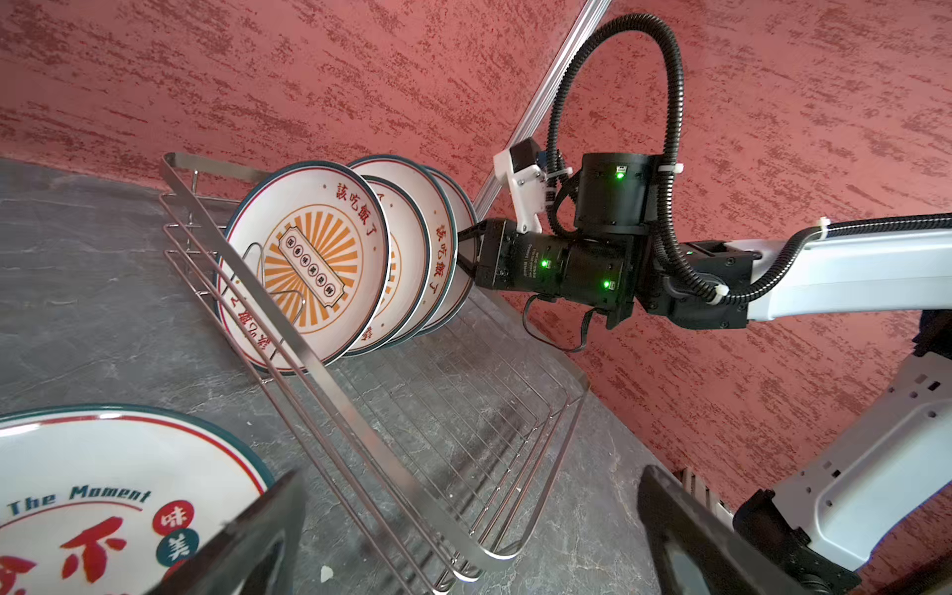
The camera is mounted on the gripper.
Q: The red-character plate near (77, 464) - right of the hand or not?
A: No.
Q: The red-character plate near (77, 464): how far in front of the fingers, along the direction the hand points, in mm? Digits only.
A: 71
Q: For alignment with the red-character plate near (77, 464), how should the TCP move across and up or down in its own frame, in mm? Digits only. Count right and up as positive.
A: (-223, -77)
